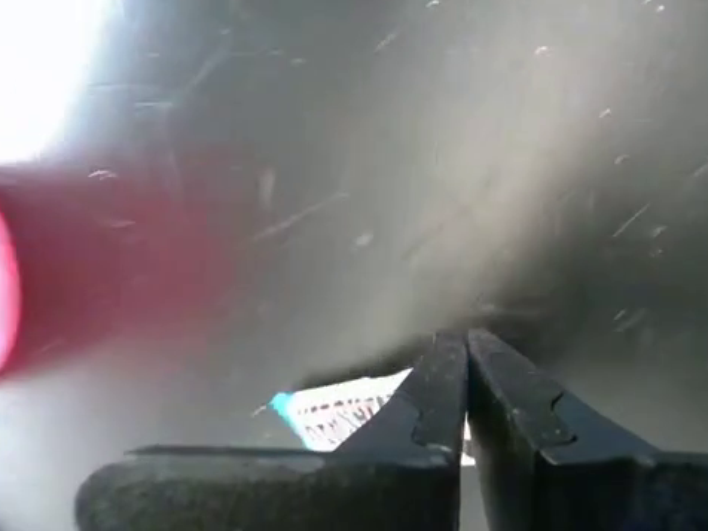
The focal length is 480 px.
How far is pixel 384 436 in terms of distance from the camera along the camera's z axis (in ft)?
0.198

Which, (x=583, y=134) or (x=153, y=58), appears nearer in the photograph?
(x=583, y=134)

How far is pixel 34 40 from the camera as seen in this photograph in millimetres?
202

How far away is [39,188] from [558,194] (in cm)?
20.0

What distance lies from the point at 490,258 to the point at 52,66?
18.5 centimetres

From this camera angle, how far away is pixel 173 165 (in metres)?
0.180

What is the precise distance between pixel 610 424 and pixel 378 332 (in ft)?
0.315

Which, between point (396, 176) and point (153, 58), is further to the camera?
point (153, 58)

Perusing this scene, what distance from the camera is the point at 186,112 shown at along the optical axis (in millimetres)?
176

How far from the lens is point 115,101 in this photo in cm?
18.8

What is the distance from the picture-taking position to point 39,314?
0.213m

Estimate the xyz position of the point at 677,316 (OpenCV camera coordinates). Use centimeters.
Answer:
(8.5, 1.3, 11.8)

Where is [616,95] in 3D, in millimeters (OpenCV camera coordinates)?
(69, -45, 120)

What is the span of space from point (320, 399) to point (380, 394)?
22mm

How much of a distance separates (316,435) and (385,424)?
105 millimetres

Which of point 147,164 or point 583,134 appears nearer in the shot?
point 583,134

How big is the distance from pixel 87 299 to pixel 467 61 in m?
0.169

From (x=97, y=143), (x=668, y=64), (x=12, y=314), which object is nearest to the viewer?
(x=668, y=64)

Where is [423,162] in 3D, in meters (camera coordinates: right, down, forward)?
(0.021, -0.031, 0.142)

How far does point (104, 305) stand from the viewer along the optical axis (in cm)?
19.8

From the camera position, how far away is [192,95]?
6.86 inches

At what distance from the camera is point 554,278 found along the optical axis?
0.425ft

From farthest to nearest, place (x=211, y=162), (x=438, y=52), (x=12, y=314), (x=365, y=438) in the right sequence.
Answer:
(x=12, y=314), (x=211, y=162), (x=438, y=52), (x=365, y=438)
